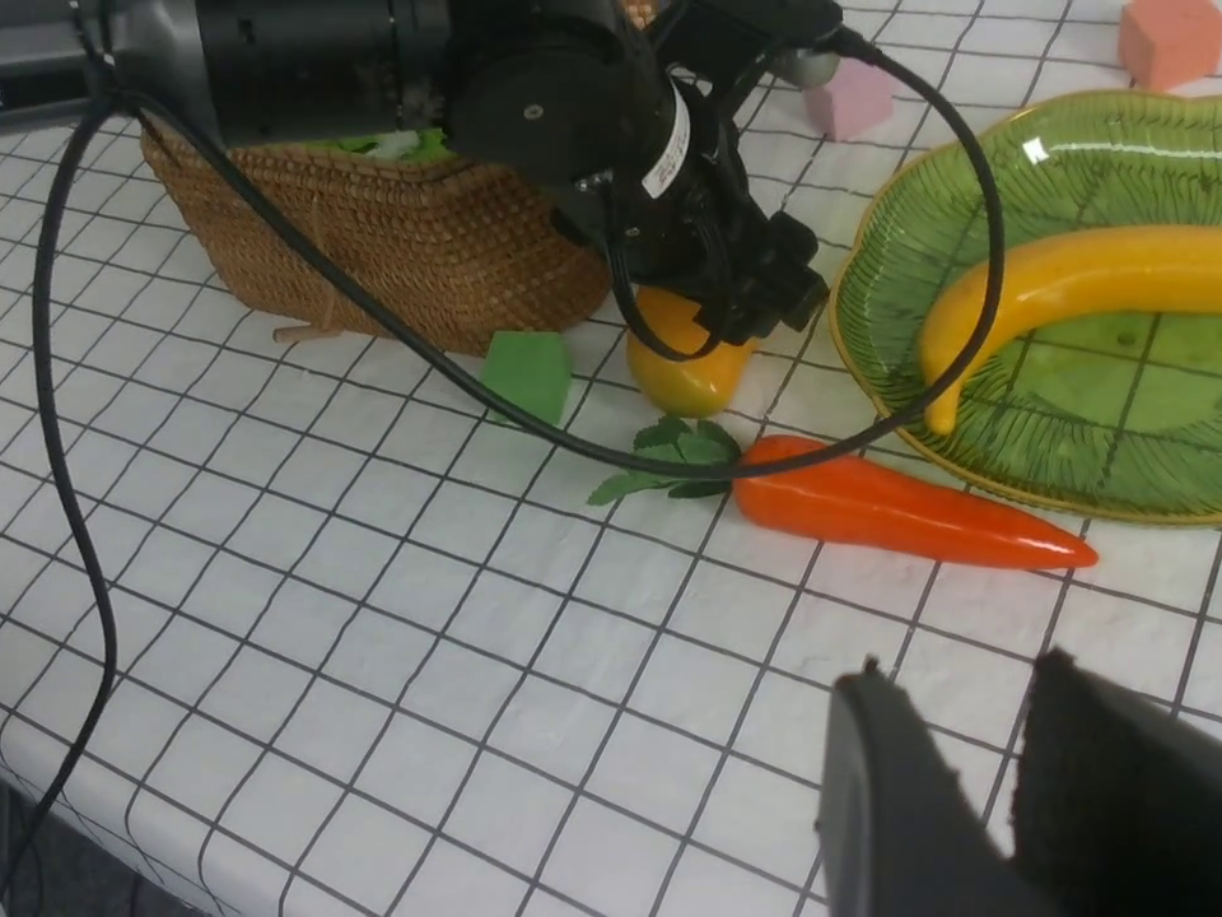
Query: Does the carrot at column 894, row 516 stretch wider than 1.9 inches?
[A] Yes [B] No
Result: [B] No
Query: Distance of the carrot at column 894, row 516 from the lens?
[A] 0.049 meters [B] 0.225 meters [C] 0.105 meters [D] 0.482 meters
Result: [D] 0.482 meters
